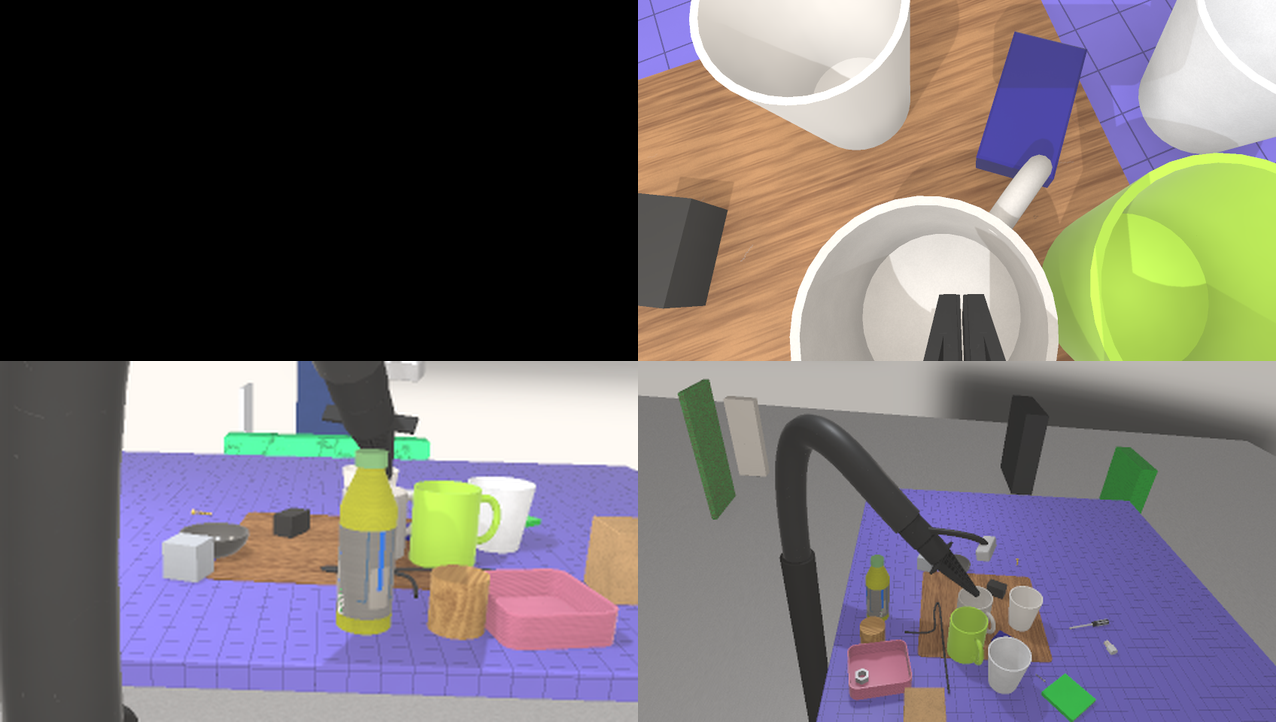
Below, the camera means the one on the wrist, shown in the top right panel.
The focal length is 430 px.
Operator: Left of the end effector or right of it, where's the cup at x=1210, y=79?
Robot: right
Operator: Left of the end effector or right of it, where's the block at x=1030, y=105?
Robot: right
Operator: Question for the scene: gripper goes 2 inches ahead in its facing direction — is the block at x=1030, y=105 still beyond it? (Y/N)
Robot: Y
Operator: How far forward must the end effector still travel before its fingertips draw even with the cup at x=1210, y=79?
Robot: around 7.4 centimetres
